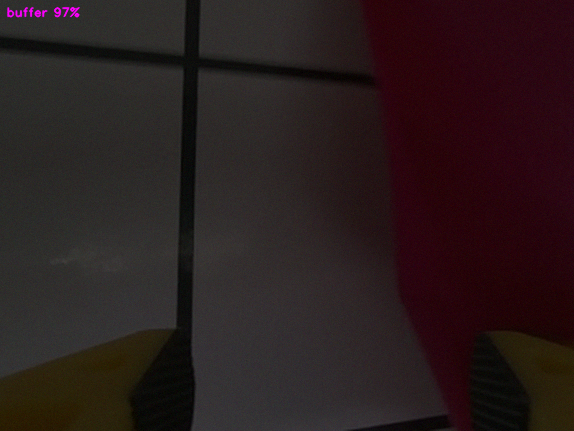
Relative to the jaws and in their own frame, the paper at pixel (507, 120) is 1.6 inches to the right, 0.3 inches up and 2.4 inches forward.
